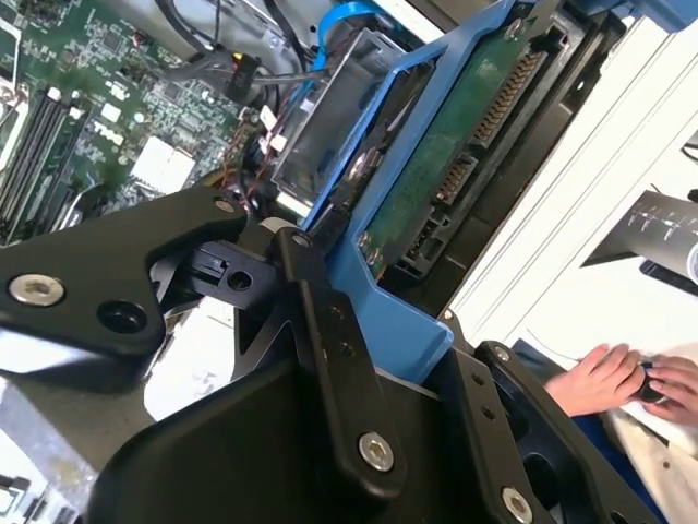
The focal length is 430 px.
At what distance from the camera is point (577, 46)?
0.103m

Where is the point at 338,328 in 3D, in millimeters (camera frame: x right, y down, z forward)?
(-2, 14, 89)

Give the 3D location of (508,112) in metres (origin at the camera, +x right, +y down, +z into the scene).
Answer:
(0.041, -0.037, 0.108)

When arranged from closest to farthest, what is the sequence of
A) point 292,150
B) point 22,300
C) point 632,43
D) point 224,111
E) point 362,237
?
point 22,300 < point 362,237 < point 292,150 < point 224,111 < point 632,43

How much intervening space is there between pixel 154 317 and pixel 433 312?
73 millimetres

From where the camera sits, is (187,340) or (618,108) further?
(618,108)

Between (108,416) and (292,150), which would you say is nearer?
(108,416)

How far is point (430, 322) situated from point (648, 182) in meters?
0.539

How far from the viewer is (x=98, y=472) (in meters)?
0.056

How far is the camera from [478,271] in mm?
537

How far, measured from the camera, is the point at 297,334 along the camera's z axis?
8.8cm

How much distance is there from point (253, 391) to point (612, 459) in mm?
1141

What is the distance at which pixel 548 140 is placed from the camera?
0.356ft

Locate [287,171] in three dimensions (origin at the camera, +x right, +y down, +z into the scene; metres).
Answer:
(-0.043, -0.063, 0.309)

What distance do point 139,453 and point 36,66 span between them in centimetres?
44.8

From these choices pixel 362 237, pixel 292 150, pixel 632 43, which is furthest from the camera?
pixel 632 43

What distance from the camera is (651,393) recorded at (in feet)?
2.547

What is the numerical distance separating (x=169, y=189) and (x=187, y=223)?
35.6cm

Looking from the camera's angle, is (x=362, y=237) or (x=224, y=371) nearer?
(x=362, y=237)

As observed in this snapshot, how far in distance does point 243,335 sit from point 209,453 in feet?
0.162

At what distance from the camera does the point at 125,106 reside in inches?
15.61

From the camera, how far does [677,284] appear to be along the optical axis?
63.8cm

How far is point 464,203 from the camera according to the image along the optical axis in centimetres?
11.3
